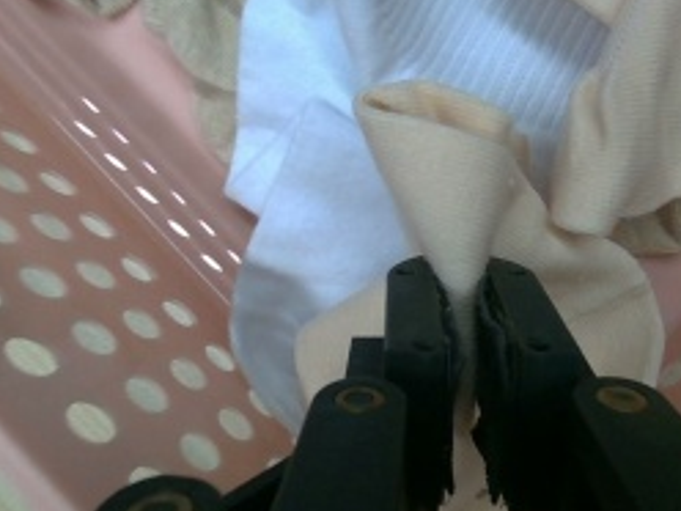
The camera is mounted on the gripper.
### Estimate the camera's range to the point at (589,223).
10.5 cm, roughly.

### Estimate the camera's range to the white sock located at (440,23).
13.1 cm, roughly.

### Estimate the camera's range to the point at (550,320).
8.3 cm, roughly.

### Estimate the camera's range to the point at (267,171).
14.6 cm, roughly.

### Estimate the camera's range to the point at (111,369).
11.7 cm, roughly.

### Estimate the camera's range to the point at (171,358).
13.3 cm, roughly.

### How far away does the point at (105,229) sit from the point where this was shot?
It's 15.5 cm away.

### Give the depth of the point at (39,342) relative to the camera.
The camera is 10.9 cm from the point at (39,342).

